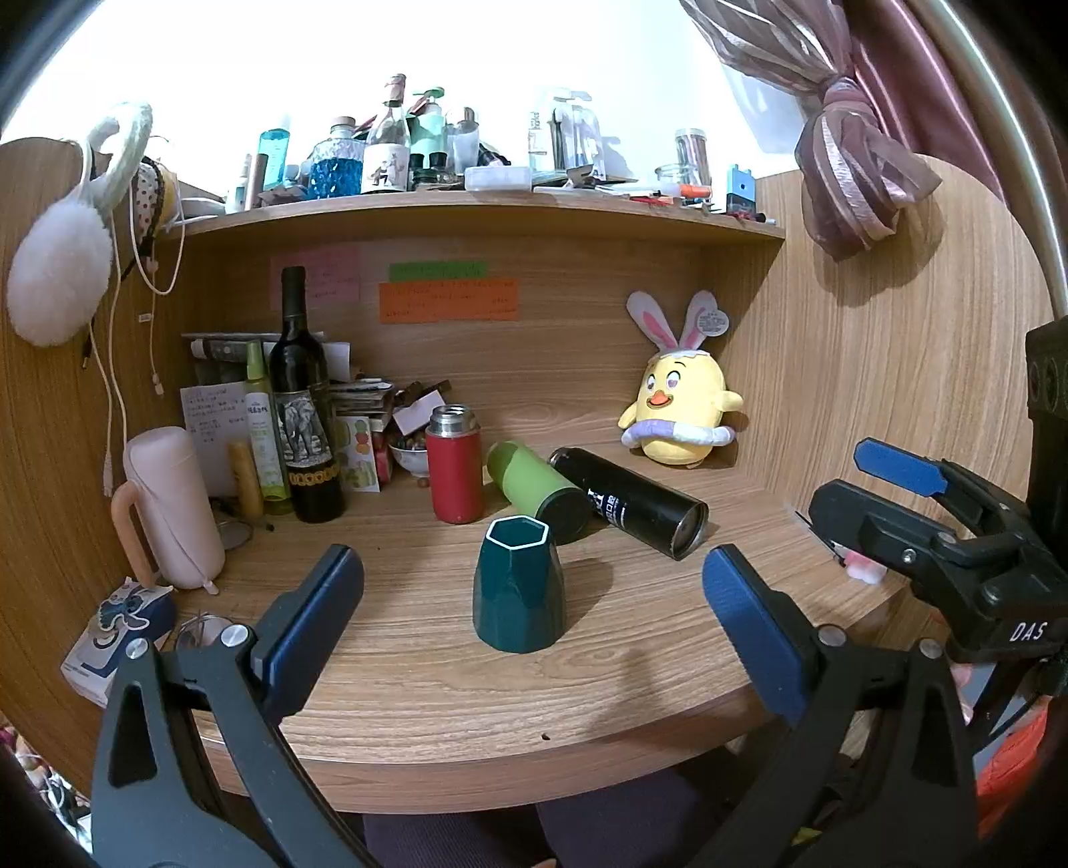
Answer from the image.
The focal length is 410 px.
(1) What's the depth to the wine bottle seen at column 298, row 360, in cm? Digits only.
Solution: 38.7
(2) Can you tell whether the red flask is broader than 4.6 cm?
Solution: Yes
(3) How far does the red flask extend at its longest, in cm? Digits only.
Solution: 13.4
